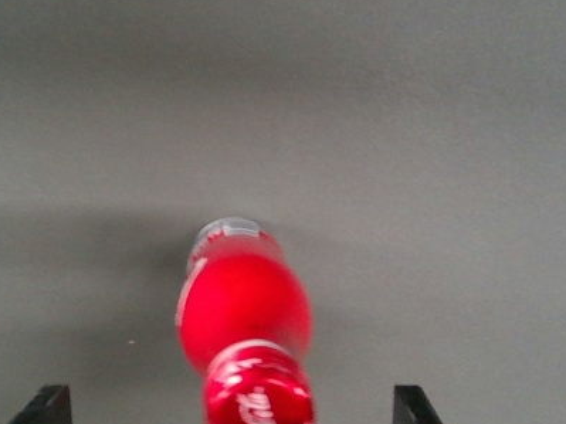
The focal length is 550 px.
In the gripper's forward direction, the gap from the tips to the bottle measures 2cm.
